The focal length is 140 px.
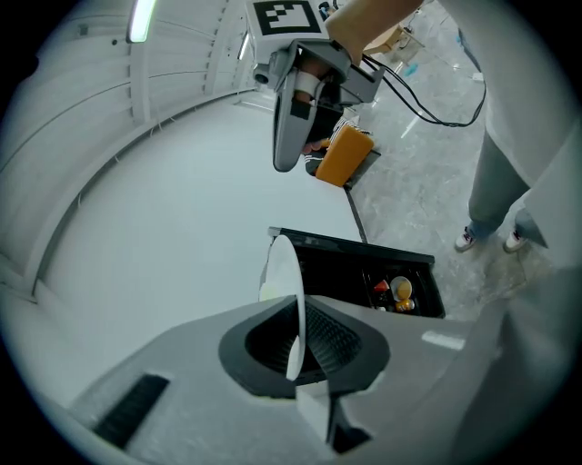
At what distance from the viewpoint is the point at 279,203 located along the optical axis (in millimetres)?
1103

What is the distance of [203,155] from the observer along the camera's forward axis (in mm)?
1090

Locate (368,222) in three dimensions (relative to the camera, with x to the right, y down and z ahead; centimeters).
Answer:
(80.6, -7.9, 135.5)

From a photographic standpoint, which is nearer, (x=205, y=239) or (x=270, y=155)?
(x=205, y=239)

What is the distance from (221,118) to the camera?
1.689 m

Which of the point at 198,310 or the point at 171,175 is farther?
the point at 171,175

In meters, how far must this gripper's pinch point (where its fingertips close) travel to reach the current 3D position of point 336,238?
0.348

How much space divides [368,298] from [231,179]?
4.051 feet

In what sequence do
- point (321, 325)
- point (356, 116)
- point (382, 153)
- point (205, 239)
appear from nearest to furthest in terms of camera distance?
point (321, 325), point (205, 239), point (382, 153), point (356, 116)

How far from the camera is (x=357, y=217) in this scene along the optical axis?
145.6 centimetres

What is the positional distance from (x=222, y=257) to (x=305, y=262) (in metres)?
0.512

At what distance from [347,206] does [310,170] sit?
24.01 inches

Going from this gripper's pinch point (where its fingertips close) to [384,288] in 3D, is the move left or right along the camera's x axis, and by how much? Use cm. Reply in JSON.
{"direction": "right", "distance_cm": 44.4}

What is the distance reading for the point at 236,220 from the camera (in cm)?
87.7

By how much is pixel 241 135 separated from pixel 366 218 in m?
1.864

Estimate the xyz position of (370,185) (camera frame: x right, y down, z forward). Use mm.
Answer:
(868, -503, 1381)

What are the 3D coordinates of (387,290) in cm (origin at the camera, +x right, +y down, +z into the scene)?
(47.4, 30.0, 57.5)

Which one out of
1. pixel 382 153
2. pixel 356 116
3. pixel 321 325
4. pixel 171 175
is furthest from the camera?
pixel 356 116

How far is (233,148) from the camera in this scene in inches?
51.65

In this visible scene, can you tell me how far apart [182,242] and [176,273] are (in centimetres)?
18.8

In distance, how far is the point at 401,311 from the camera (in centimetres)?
57.0

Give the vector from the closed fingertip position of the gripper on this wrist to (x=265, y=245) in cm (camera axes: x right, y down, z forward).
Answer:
(-18.1, 4.4, 75.0)

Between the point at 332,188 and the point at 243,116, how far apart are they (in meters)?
2.118

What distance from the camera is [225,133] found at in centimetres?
145.8

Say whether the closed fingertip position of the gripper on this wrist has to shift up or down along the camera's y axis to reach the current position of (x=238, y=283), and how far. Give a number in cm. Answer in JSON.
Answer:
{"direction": "down", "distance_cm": 23.3}

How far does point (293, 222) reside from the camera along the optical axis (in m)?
1.052

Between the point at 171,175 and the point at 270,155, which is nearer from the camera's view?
the point at 171,175
